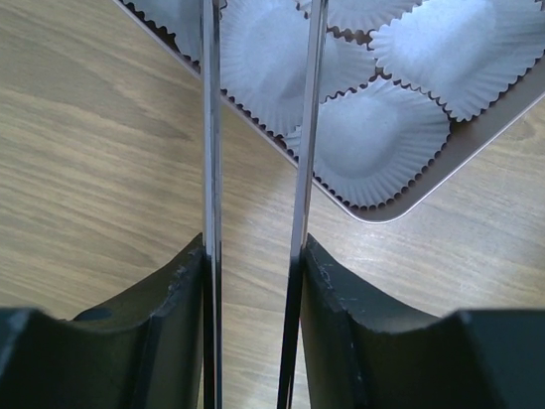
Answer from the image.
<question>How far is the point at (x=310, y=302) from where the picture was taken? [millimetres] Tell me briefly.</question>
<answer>It's 110 millimeters away.</answer>
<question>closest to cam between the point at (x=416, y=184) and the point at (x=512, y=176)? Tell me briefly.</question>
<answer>The point at (x=416, y=184) is closer.</answer>
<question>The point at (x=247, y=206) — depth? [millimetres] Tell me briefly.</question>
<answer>Depth: 250 millimeters.</answer>
